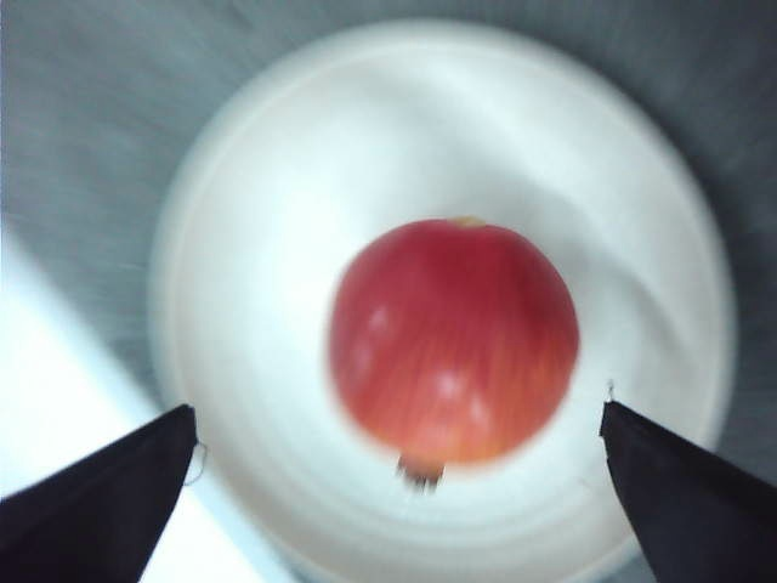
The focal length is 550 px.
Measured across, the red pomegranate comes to 7.2cm.
